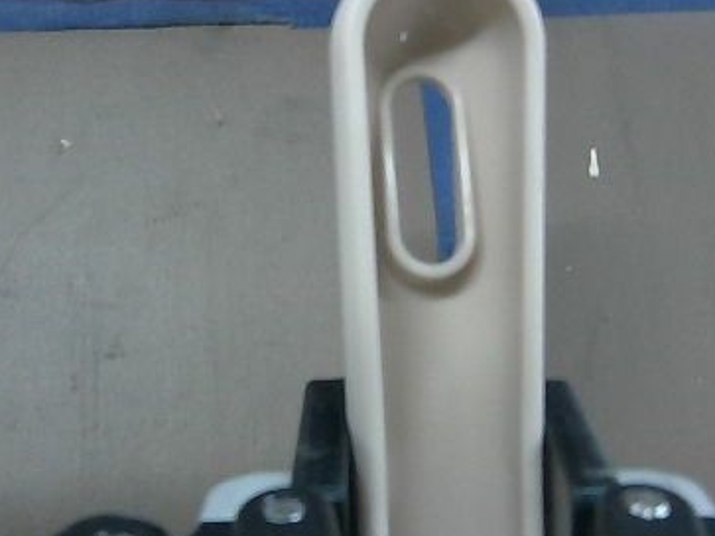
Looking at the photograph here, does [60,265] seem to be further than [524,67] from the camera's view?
Yes

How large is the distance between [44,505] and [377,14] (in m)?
0.143

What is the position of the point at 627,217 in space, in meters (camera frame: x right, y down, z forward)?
(0.071, -0.013, 0.240)

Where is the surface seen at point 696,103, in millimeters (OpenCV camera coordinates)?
(93, -45, 248)

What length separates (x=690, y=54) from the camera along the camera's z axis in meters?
0.251

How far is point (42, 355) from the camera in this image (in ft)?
0.726

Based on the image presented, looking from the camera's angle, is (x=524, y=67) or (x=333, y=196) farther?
(x=333, y=196)

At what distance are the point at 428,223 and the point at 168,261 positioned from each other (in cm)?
6.5

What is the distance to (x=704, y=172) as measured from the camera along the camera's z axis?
0.800ft

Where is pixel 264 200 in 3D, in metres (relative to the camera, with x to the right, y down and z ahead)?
(-0.023, -0.017, 0.233)

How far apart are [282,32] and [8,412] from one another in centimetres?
11.6

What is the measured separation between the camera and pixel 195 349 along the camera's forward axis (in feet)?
0.736

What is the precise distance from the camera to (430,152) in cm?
23.8

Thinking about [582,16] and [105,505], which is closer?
[105,505]

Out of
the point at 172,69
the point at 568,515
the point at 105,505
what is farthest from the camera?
the point at 172,69

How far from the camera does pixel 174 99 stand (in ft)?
0.775

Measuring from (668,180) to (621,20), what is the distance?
0.047m

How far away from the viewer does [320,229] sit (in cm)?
23.2

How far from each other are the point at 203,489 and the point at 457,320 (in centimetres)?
9.4

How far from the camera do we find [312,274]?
230 millimetres

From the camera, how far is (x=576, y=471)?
0.125 meters

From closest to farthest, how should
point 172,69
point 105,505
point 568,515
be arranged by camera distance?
1. point 568,515
2. point 105,505
3. point 172,69

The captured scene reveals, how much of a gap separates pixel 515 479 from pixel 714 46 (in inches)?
6.23
